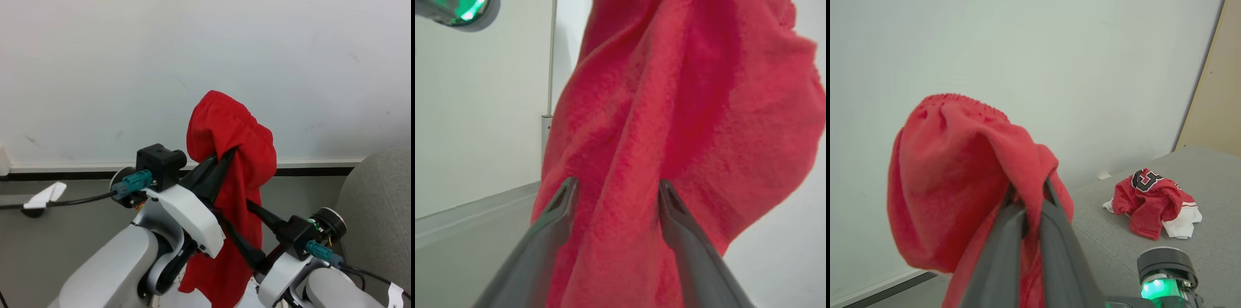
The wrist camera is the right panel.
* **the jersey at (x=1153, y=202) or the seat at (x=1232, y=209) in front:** the jersey
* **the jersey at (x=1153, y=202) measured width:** 0.195 m
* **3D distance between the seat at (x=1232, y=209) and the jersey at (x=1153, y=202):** 0.314 m
